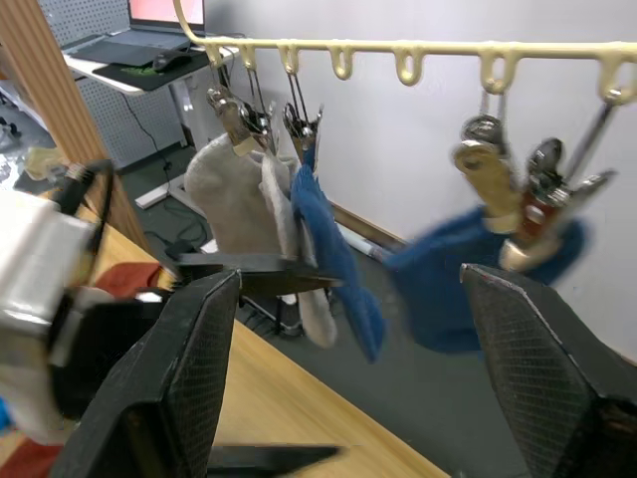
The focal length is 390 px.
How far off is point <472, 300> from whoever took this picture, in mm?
101 mm
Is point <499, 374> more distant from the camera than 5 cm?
Yes
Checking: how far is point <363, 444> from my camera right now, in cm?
30.3 cm
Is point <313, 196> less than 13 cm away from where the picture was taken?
No
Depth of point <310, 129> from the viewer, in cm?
24.4 cm
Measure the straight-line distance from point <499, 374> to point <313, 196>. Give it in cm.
16.4 cm
